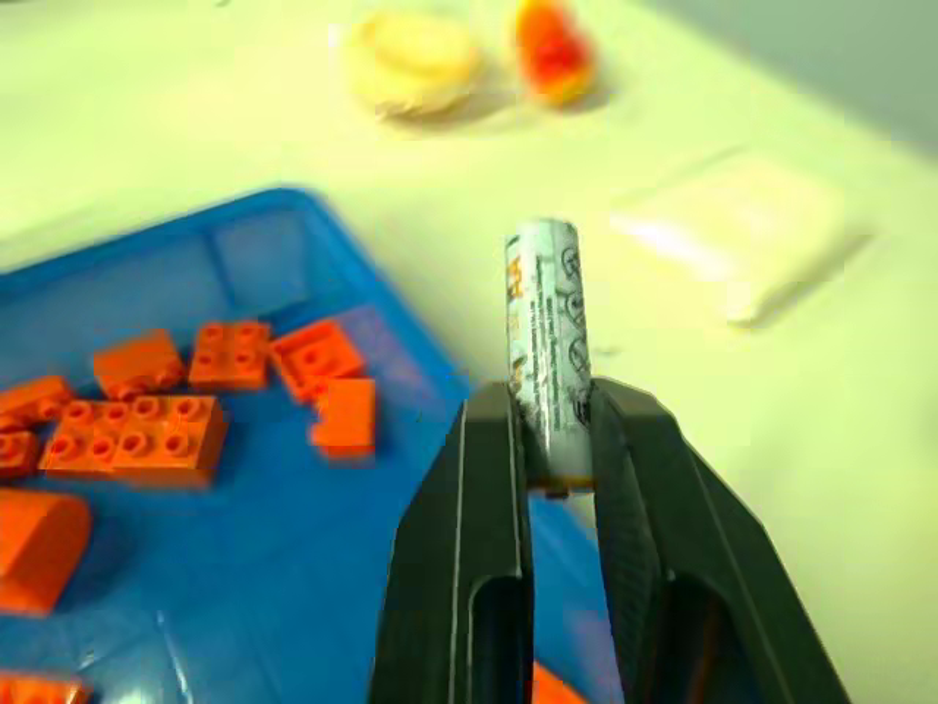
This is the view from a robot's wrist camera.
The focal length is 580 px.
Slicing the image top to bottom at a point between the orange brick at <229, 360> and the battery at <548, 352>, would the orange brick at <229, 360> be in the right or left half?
left

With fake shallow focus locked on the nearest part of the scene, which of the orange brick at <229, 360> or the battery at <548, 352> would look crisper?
the battery

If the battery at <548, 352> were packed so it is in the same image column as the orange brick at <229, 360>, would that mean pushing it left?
yes

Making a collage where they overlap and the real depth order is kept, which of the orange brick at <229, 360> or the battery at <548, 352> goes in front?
the battery

